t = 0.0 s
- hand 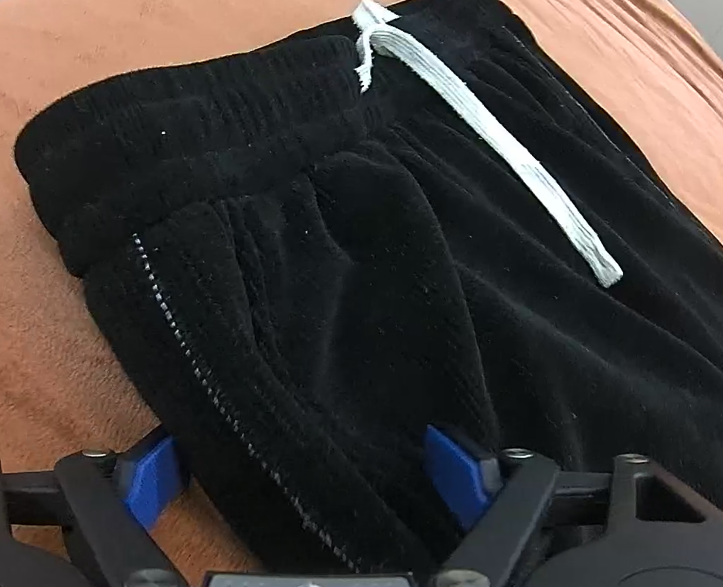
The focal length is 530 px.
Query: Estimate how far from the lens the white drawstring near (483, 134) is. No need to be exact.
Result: 10 inches
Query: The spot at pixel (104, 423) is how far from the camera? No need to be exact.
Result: 5 inches
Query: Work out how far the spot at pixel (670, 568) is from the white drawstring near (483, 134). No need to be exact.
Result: 9 inches
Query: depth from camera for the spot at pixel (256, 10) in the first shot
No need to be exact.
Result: 10 inches
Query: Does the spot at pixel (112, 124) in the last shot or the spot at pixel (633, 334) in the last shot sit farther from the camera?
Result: the spot at pixel (633, 334) in the last shot
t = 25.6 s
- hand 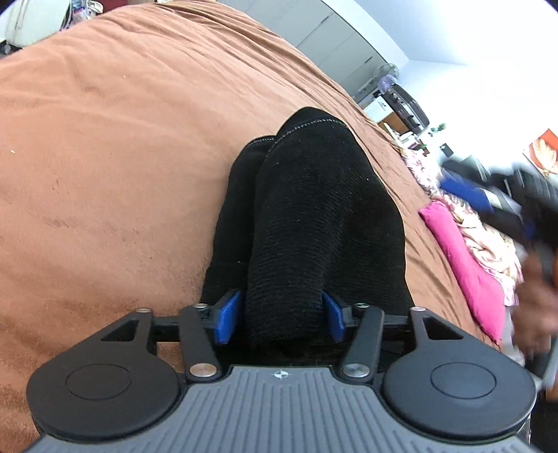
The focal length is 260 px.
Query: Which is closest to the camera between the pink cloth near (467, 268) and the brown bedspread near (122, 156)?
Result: the brown bedspread
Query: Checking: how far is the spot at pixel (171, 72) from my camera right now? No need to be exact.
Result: 11 inches
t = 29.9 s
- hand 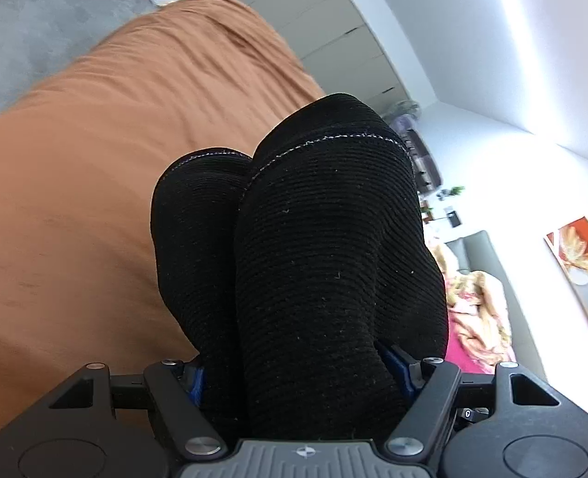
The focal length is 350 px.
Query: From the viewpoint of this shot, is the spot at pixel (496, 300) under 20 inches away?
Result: no
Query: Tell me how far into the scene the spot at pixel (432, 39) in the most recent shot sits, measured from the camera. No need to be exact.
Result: 102 inches
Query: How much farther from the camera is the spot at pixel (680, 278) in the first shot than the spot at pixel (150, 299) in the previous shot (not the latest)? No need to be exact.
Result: 7 inches
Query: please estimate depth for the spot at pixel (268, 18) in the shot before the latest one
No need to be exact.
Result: 87 inches
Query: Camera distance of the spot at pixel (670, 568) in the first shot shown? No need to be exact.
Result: 2 inches
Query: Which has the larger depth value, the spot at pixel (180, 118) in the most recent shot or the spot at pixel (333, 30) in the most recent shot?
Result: the spot at pixel (333, 30) in the most recent shot
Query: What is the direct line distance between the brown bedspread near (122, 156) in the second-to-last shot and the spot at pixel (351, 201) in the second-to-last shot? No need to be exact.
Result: 7 inches
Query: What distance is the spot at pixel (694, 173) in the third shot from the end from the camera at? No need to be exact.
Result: 18 inches
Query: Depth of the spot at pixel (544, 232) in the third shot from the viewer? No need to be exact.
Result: 72 inches
